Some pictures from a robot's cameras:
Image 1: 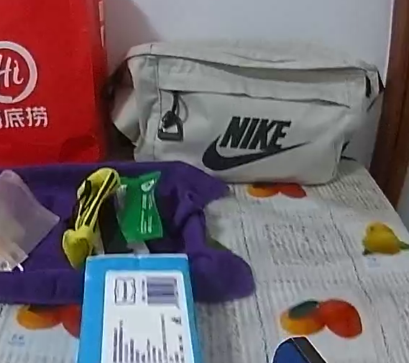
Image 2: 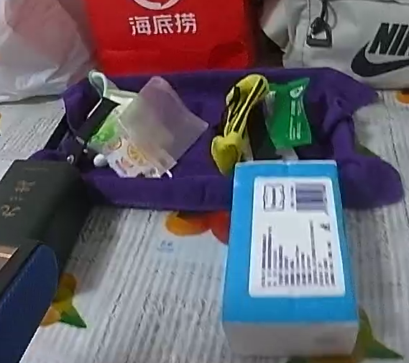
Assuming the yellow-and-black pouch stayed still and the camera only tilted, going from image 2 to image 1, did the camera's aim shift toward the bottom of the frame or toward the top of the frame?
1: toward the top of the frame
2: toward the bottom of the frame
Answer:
1
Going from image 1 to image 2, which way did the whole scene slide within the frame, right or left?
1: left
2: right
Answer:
2
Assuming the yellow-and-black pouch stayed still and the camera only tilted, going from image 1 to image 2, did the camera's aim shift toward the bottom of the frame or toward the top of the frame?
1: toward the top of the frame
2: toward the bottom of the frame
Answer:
2
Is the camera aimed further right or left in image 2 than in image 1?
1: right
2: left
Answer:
2
